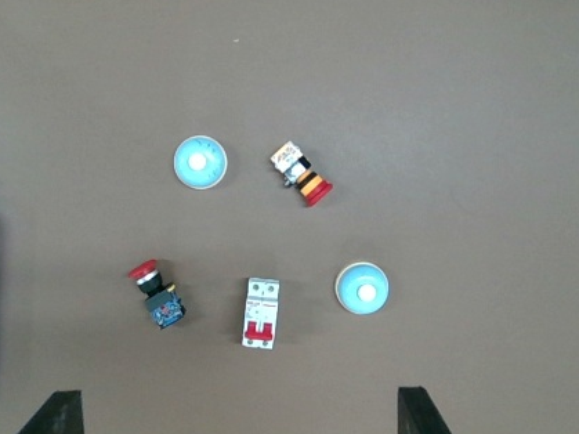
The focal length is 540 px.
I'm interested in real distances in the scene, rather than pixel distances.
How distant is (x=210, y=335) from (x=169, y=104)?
290mm

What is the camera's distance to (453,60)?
0.658m

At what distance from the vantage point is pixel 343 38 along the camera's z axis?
2.139 feet

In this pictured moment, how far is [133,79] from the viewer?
0.645 meters

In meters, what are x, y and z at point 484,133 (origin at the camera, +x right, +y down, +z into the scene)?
(0.241, -0.104, 0.664)

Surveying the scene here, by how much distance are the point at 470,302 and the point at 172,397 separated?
0.391 meters

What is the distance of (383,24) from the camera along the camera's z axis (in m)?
0.653

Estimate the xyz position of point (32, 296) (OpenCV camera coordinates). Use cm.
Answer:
(-31.9, 9.8, 65.4)

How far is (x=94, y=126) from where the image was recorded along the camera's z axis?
25.45 inches

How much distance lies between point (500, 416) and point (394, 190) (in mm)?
317

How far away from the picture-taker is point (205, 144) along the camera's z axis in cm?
61.6

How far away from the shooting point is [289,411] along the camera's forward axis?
2.216ft

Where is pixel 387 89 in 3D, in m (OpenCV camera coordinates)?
(0.120, -0.158, 0.657)

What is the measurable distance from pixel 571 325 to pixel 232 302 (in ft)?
1.397

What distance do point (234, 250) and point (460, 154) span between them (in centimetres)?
30.5

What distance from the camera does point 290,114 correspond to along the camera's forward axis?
2.150 feet

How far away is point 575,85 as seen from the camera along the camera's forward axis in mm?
664

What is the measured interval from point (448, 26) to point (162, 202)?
16.27 inches
